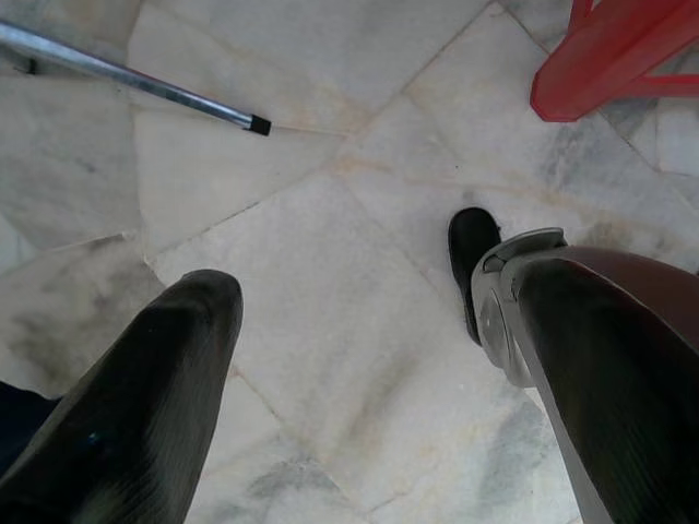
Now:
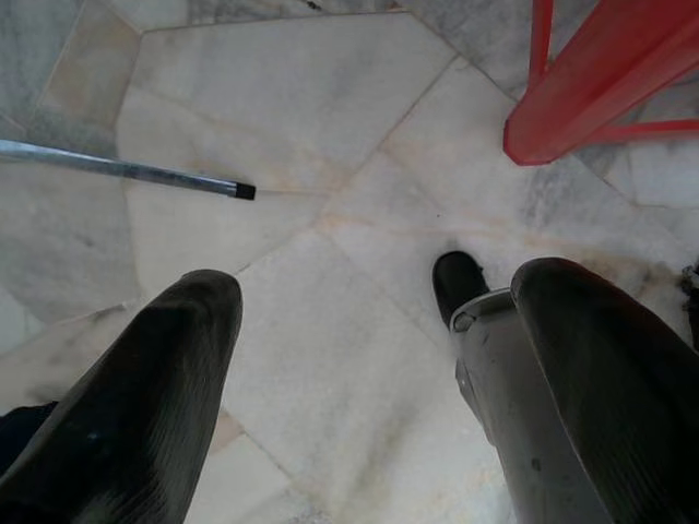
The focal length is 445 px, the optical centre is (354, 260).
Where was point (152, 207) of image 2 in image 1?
[160, 136]
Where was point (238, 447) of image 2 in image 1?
[232, 388]
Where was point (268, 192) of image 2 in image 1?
[283, 129]
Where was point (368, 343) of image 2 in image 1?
[373, 291]
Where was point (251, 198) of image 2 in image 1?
[266, 133]
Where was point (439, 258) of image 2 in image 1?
[456, 213]
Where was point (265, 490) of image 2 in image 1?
[256, 433]
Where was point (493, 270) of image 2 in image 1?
[508, 226]
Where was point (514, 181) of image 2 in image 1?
[538, 137]
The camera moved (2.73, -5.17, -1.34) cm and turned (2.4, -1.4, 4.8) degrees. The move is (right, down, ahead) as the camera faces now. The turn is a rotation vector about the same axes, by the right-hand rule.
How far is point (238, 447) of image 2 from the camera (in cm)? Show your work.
Same point in image 1: (232, 388)
Lens distortion: small
With the camera's turn undone = (232, 388) rotated by (-2.4, 1.4, -4.8) degrees = (254, 417)
Disparity in y = 417 − 447 = -30 px
Pixels from centre = 417 − 260 = 157 px
Depth = (focal length × move down − pixels from centre × move ahead) ÷ disparity = (445 × (-5.17) − 157 × (-1.34)) ÷ (-30) = (-2300.65 − (-210.38)) ÷ (-30) = -2090.27 ÷ (-30) = 69.7 cm
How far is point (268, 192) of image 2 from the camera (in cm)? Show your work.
Same point in image 1: (283, 129)
Lens distortion: small
With the camera's turn undone = (283, 129) rotated by (-2.4, 1.4, -4.8) degrees = (285, 155)
Disparity in y = 155 − 192 = -37 px
Pixels from centre = 155 − 260 = -105 px
Depth = (focal length × move down − pixels from centre × move ahead) ÷ disparity = (445 × (-5.17) − (-105) × (-1.34)) ÷ (-37) = (-2300.65 − 140.7) ÷ (-37) = -2441.35 ÷ (-37) = 66.0 cm
